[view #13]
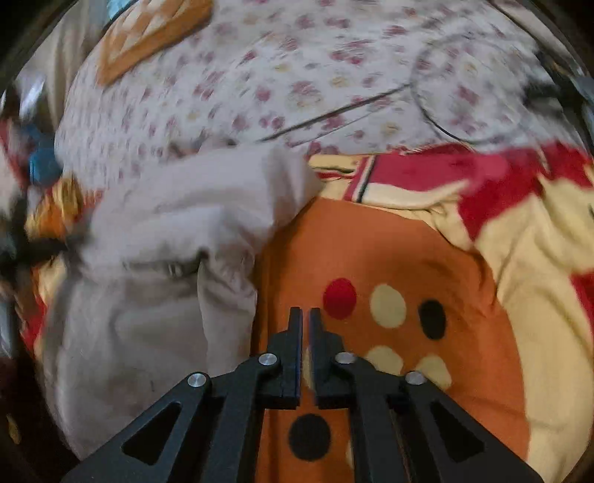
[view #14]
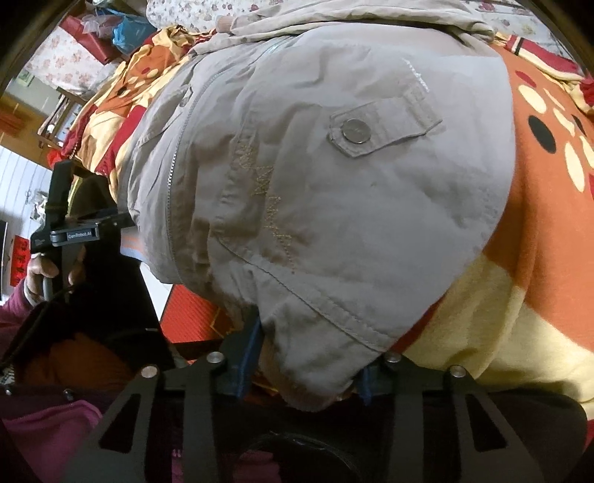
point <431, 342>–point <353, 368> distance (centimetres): 5.4
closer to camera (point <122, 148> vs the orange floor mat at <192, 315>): point <122, 148>
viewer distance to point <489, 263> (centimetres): 9.7
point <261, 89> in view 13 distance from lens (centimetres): 29.2
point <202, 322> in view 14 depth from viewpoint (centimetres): 67.8
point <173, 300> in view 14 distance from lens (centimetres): 78.7
